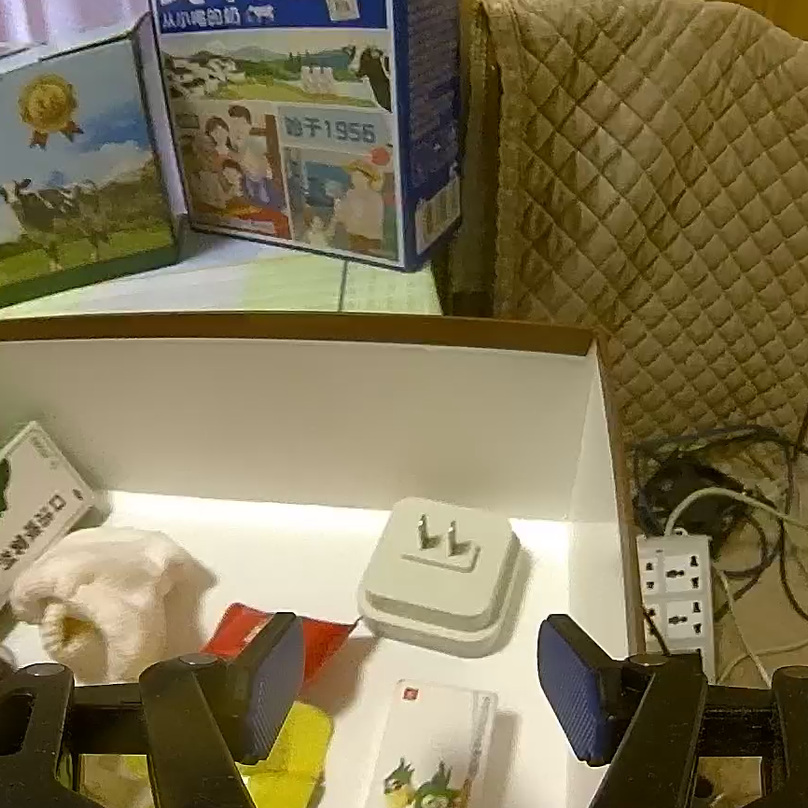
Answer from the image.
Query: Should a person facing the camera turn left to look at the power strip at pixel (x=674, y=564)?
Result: Yes.
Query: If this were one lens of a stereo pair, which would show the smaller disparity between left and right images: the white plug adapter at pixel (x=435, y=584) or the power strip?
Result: The power strip.
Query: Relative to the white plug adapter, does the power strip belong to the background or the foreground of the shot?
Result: The background.
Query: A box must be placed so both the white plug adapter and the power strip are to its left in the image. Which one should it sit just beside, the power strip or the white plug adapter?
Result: The power strip.
